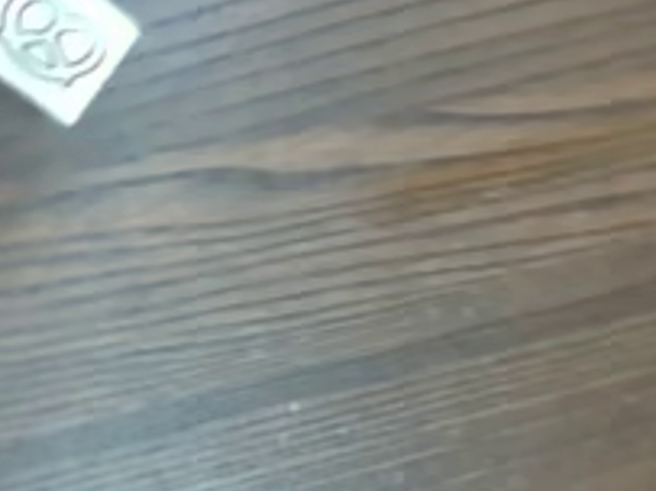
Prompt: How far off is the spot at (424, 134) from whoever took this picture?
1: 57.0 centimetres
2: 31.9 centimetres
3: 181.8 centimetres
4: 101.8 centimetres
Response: 2

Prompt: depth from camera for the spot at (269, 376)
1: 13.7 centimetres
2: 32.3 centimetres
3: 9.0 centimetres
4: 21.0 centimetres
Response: 2

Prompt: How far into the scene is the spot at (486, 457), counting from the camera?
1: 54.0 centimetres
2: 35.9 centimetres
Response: 2

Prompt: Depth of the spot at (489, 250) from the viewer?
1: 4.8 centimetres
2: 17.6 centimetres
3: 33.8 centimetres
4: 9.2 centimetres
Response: 3

